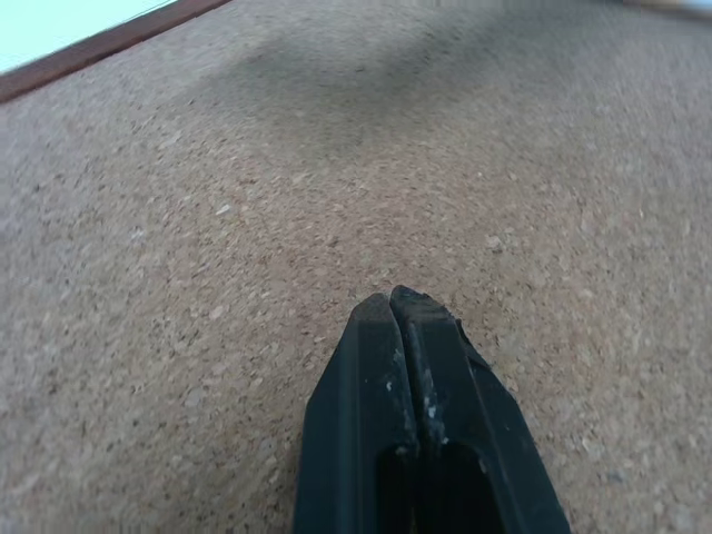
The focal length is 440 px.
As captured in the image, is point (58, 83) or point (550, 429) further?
point (58, 83)

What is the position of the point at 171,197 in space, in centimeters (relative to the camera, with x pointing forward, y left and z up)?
(13.0, 5.5, 2.2)

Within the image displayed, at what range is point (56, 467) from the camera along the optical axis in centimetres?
8.4

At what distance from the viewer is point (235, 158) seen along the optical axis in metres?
0.142

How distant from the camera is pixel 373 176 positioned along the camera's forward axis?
5.37 inches

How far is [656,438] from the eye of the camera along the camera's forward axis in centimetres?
8.8

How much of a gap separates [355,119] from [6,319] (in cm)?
11.9

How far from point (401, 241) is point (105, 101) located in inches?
5.03

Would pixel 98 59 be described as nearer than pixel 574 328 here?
No

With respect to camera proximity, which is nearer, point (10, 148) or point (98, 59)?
point (10, 148)

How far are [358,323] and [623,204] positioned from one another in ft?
0.320

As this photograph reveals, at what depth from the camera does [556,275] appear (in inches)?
4.46

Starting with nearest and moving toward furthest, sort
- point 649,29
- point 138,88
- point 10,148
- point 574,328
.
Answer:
1. point 574,328
2. point 10,148
3. point 138,88
4. point 649,29

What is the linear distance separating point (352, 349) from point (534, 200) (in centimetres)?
8.5

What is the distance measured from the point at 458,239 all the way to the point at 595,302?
1.49 inches

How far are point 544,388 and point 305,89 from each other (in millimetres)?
134

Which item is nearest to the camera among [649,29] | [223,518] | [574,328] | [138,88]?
[223,518]

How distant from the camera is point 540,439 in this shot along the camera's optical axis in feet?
0.287

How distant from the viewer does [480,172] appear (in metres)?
0.138

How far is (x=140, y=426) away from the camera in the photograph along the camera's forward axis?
0.089m

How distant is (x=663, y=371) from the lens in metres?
0.097

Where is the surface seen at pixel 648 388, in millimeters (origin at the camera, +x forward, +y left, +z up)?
(94, -64, -26)

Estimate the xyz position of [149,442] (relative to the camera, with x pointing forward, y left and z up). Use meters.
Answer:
(0.087, 0.042, -0.035)
